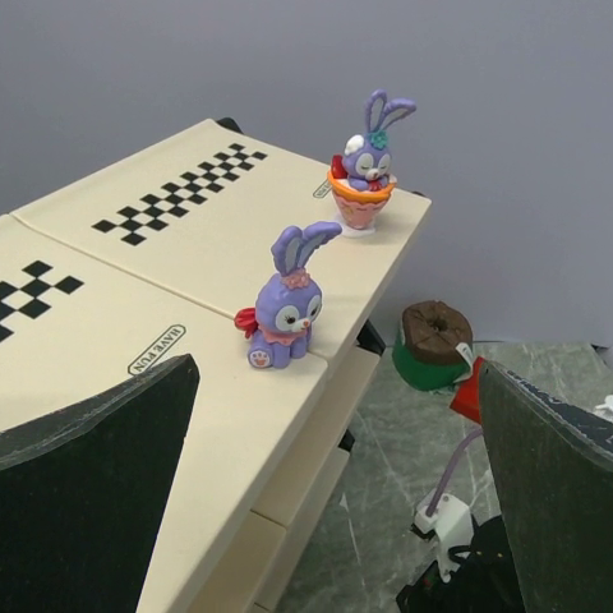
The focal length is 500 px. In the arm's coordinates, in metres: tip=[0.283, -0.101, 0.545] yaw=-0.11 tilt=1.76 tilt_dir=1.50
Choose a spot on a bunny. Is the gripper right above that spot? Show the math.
Bunny: pixel (284, 313)
Going straight down, the gripper lands at: (291, 531)
Gap right in the picture ~ -0.020 m
Gap up in the picture ~ 0.086 m
Picture right, in the arm's axes = (cos(yaw), sin(yaw)) = (cos(-0.11), sin(-0.11)) = (0.994, -0.110)
Picture up, in the arm's axes = (-sin(yaw), cos(yaw)) = (0.110, 0.994)
Move = gap right * picture right + gap up * picture up = -0.020 * (0.994, -0.110) + 0.086 * (0.110, 0.994) = (-0.010, 0.088) m
Goal = tip + move = (0.283, -0.101) + (-0.010, 0.088) = (0.273, -0.013) m
Distance to move = sqrt((-0.010)**2 + 0.088**2) = 0.089 m
Lined up (within 0.02 m)? 0.089 >= 0.02, so no
